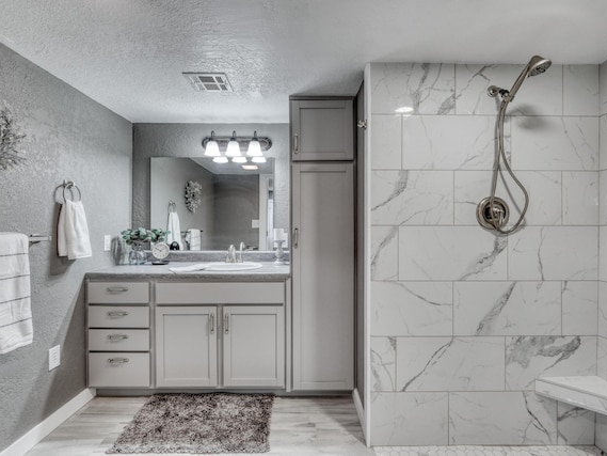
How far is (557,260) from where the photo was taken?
7.02 feet

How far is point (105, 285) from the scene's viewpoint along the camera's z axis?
271cm

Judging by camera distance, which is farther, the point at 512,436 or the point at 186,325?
the point at 186,325

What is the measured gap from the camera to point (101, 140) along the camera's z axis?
9.54ft

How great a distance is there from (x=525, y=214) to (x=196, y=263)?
2.49m

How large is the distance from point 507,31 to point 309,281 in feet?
5.99

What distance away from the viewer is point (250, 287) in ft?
8.85

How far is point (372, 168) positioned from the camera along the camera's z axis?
2161 mm

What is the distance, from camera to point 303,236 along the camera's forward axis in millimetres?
2713

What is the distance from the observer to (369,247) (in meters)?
2.16

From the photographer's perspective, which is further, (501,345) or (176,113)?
(176,113)

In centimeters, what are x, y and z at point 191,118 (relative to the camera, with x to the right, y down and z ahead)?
(-93, -91, 321)

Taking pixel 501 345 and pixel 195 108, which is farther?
pixel 195 108

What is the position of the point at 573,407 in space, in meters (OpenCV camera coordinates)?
(1.50, 1.00, 2.14)

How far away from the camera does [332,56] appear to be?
2076 mm

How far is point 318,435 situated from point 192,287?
1254 mm

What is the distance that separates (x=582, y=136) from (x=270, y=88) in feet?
6.08

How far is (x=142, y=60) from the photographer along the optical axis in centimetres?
213

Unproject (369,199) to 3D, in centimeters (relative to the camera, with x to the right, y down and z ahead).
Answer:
(37, -16, 216)

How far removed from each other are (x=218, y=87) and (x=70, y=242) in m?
1.35

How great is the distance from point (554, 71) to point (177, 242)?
2.97 metres
